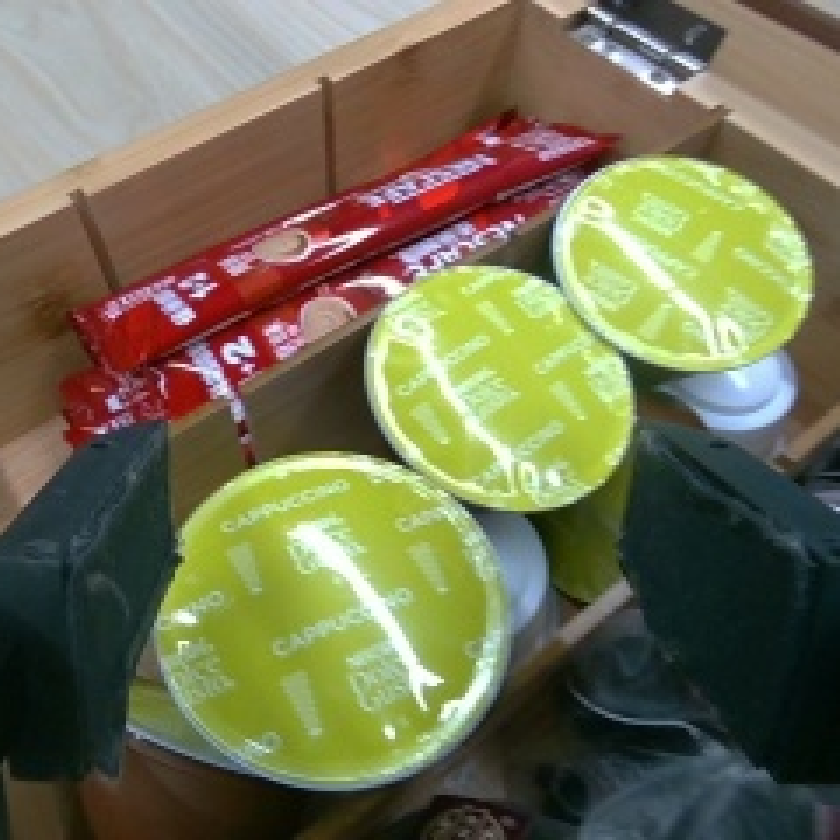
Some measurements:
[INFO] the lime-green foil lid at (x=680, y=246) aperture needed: 5.3cm.
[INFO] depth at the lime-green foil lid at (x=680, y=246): 15.8cm.
